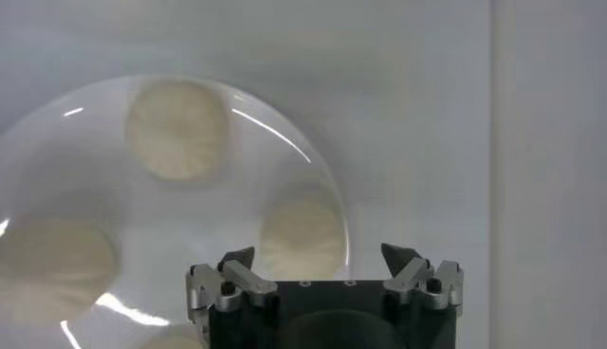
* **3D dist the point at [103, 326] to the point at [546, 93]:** 0.559 m
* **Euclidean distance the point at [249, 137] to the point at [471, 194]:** 0.267 m
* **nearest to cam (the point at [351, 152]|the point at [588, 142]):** the point at [351, 152]
